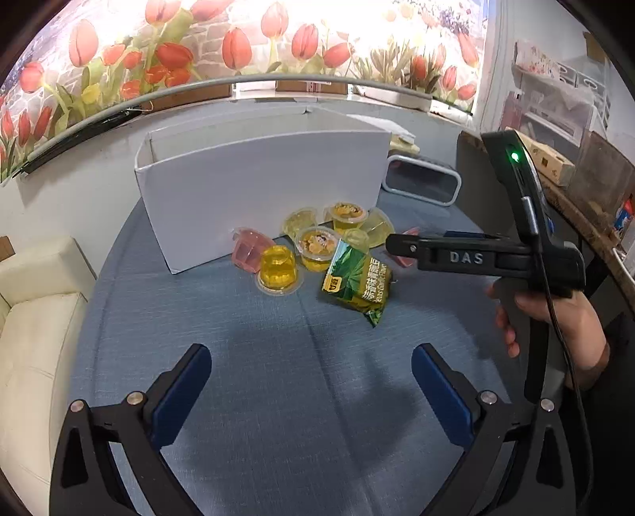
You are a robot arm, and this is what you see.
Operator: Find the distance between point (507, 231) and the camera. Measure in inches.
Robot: 40.2 in.
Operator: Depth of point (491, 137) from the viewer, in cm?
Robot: 11.2 cm.
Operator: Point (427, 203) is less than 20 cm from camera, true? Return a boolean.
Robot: False
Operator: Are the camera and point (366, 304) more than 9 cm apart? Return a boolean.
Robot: True
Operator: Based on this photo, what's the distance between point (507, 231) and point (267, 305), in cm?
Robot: 140.7 cm.
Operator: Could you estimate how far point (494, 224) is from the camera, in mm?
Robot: 947 mm.
